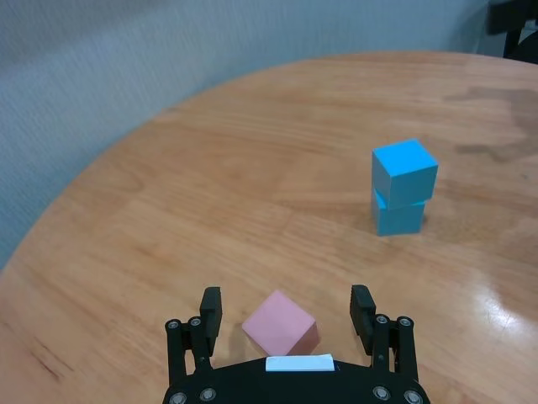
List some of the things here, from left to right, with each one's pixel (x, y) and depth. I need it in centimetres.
1. pink cube: [280, 326], 17.9 cm
2. blue cube: [404, 173], 20.0 cm
3. blue cube: [407, 220], 22.9 cm

